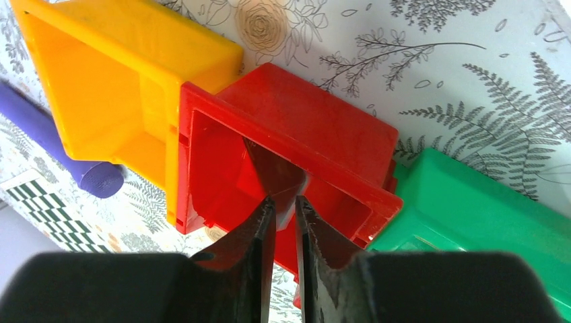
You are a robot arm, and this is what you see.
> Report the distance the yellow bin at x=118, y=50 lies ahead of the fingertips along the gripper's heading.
6.2 cm
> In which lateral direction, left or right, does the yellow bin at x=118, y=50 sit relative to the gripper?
left
